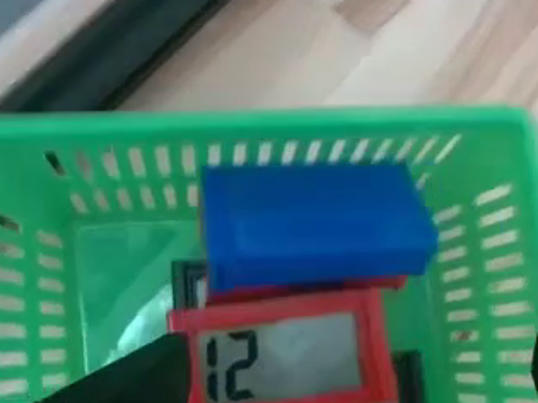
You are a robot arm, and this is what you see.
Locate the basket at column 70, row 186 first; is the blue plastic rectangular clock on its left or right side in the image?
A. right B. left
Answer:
A. right
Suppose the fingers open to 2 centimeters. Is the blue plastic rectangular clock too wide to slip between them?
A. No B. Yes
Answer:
B. Yes
